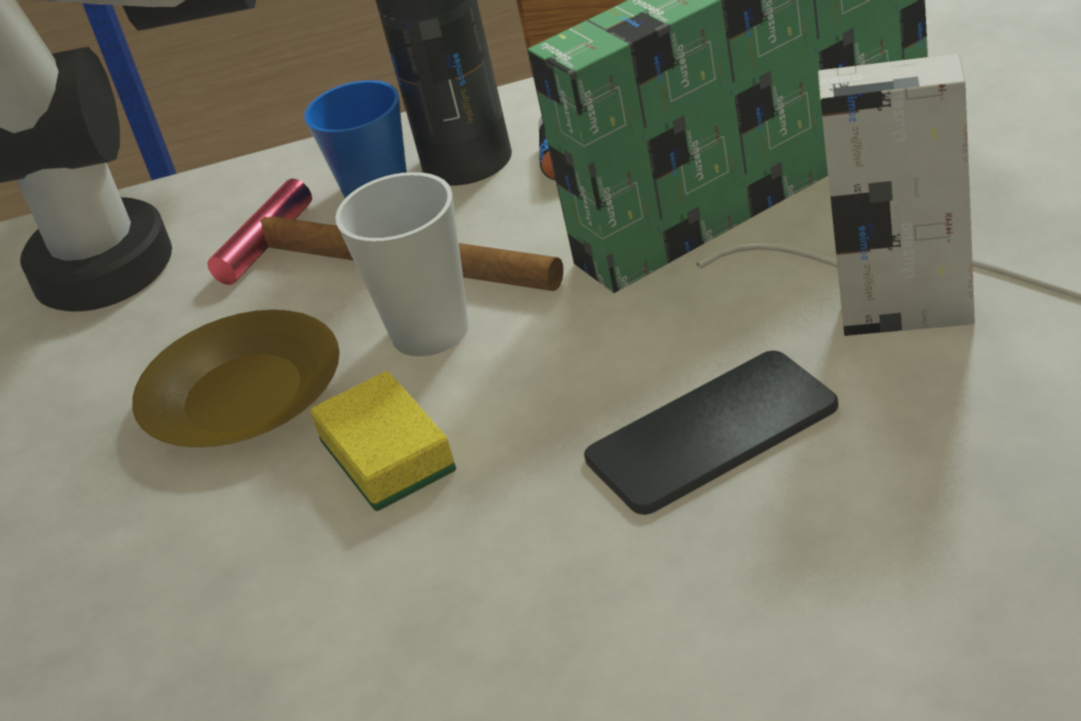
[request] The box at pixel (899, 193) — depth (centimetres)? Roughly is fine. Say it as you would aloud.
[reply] One hundred five centimetres.
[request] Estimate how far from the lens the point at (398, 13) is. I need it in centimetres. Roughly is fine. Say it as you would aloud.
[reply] One hundred twenty-eight centimetres.
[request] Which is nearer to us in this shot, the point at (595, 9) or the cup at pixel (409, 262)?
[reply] The cup at pixel (409, 262).
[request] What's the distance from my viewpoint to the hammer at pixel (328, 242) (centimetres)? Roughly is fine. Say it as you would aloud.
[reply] One hundred thirty centimetres.
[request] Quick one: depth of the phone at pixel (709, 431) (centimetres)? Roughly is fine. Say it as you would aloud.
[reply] One hundred seven centimetres.
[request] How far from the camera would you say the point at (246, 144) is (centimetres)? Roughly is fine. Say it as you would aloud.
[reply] Three hundred forty-four centimetres.
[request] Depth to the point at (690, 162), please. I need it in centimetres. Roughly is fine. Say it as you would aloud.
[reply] One hundred twenty centimetres.
